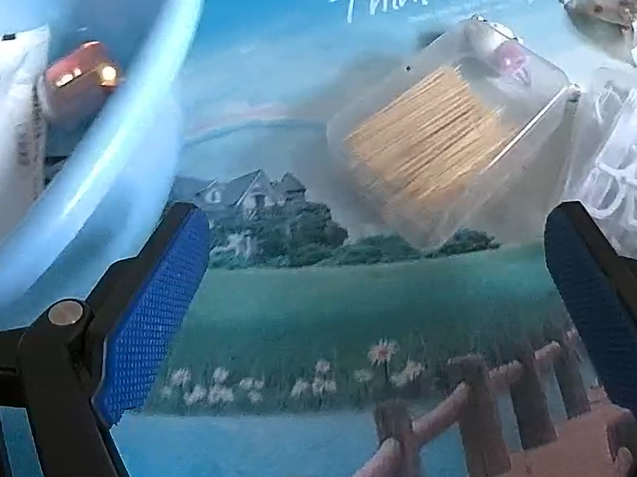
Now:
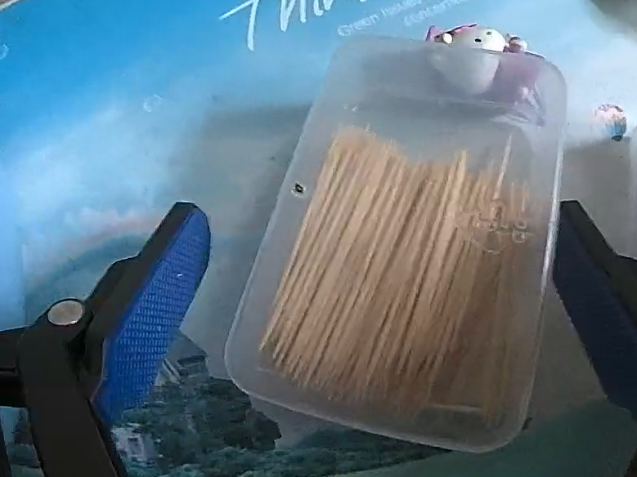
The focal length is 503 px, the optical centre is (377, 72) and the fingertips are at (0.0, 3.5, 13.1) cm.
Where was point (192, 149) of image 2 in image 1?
[308, 75]
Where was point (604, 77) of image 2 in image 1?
[571, 66]
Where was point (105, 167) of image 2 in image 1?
[242, 79]
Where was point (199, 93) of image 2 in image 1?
[313, 44]
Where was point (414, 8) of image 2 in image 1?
[457, 13]
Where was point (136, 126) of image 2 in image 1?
[266, 57]
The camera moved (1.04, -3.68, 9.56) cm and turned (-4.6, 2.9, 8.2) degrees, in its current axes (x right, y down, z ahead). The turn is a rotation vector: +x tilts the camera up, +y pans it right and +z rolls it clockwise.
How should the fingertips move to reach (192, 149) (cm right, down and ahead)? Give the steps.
In image 1: (308, 75)
Lens distortion: small
Without the rotation = (308, 75) rotated by (4.6, -2.9, -8.2) degrees = (280, 46)
Disparity in y = 46 - 149 = -103 px
Pixels from centre = 46 - 72 = -26 px
Depth = (focal length * move down - pixels from centre * move ahead) / disparity = (503 * (-3.68) - (-26) * 9.56) / (-103) = (-1851.04 - (-248.56)) / (-103) = -1602.48 / (-103) = 15.6 cm
Right of the camera ≈ -6.0 cm
Down from the camera ≈ 2.5 cm
From the fingertips = (right, down, depth) - fingertips = (-6.0, 2.5, 15.6) - (0.0, 3.5, 13.1) = (-6.0, -1.0, 2.5) cm
If I closed now, would that point be between the fingertips? no
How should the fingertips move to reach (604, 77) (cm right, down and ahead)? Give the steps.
In image 1: (571, 66)
Lens distortion: noticeable, but triangulation still works here
Without the rotation = (571, 66) rotated by (4.6, -2.9, -8.2) degrees = (538, 1)
Disparity in y = 1 - 77 = -76 px
Pixels from centre = 1 - 72 = -71 px
Depth = (focal length * move down - pixels from centre * move ahead) / disparity = (503 * (-3.68) - (-71) * 9.56) / (-76) = (-1851.04 - (-678.76)) / (-76) = -1172.28 / (-76) = 15.4 cm
Right of the camera ≈ 7.5 cm
Down from the camera ≈ 0.1 cm
From the fingertips = (right, down, depth) - fingertips = (7.5, 0.1, 15.4) - (0.0, 3.5, 13.1) = (7.5, -3.4, 2.3) cm
If I closed now, would that point be between the fingertips? no
